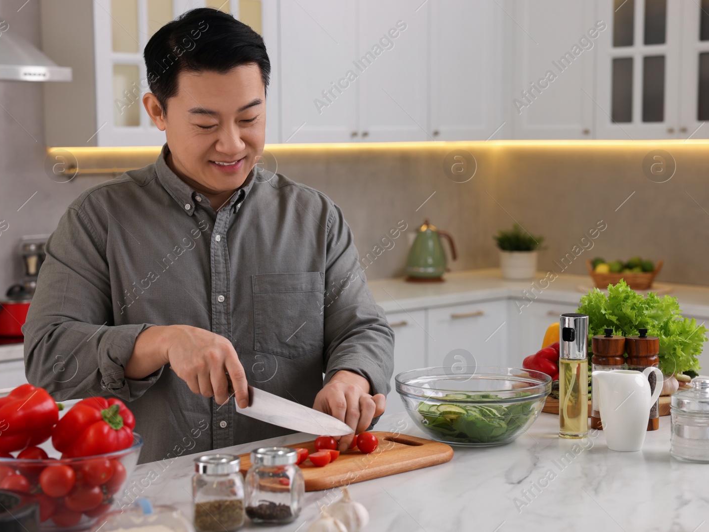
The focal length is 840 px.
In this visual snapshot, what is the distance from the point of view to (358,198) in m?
3.96

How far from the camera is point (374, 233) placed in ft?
13.2

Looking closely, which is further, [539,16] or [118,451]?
[539,16]

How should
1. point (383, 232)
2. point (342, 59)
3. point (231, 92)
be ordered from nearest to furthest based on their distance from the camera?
point (231, 92) → point (342, 59) → point (383, 232)

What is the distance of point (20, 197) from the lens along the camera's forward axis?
2.98 meters

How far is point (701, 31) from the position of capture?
3356 mm

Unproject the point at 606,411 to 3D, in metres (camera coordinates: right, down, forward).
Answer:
(0.42, 0.24, 1.39)

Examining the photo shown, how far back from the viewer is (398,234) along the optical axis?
410cm

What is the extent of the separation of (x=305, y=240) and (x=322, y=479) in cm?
67

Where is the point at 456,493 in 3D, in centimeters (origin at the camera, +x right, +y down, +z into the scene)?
(14, 32, 118)

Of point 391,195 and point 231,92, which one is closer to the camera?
point 231,92

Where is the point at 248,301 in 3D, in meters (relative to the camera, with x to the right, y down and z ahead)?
(-0.21, 0.07, 1.68)

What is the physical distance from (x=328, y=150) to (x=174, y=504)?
2.82 meters

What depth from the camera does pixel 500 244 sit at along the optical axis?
13.2 feet

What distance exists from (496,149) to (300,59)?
5.05ft

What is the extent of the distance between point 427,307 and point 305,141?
84cm

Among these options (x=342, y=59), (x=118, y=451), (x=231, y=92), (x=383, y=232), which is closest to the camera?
(x=118, y=451)

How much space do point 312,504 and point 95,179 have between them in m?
2.29

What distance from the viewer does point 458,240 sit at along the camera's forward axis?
4.36 metres

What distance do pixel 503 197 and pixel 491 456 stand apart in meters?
3.23

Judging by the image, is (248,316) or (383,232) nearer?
(248,316)

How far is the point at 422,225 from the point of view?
408cm

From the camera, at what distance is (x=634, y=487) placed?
120 cm
